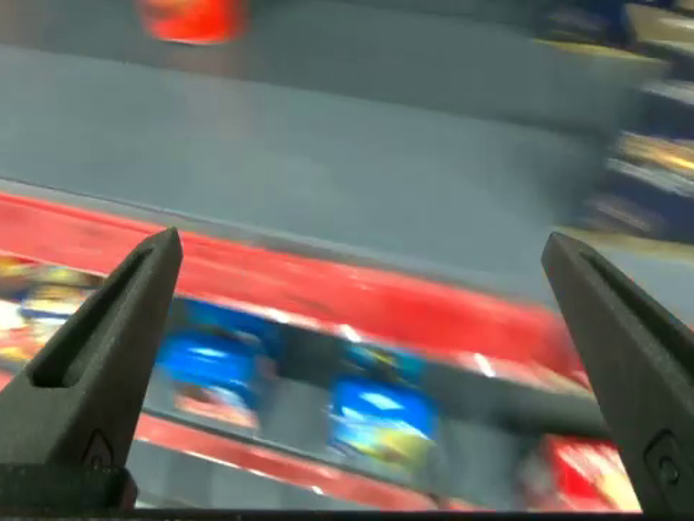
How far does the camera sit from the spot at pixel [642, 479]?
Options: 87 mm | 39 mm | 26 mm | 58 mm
87 mm
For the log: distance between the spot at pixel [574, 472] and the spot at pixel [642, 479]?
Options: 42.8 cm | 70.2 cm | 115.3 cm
42.8 cm
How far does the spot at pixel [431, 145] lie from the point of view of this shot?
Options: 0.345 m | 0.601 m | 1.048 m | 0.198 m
0.345 m
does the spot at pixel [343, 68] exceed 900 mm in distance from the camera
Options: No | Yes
No
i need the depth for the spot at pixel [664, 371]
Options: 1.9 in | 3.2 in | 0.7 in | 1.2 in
3.2 in
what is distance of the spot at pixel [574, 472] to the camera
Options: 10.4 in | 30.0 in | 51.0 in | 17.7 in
17.7 in
